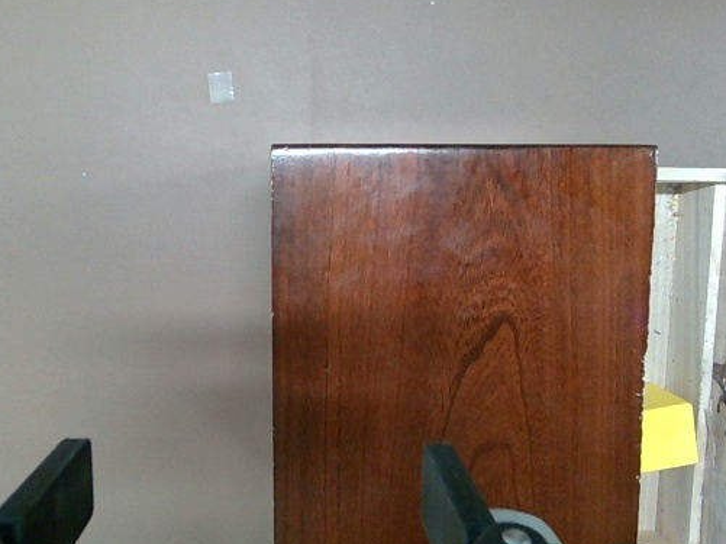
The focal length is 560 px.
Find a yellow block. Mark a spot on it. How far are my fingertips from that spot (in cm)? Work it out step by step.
Where the fingertips would meet: at (259, 455), depth: about 16.4 cm
Yellow block: at (668, 443), depth: about 42.4 cm
Forward = object depth - fingertip depth = 42.4 - 16.4 = 26.0 cm
Right of the fingertips: about 29.6 cm
Down from the fingertips: about 9.0 cm
Total distance = sqrt(forward^2 + right^2 + down^2) = sqrt(26.0^2 + 29.6^2 + 9.0^2) = 40.4 cm
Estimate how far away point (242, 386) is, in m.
0.602
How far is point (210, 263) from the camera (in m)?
0.590
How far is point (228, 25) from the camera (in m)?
0.569
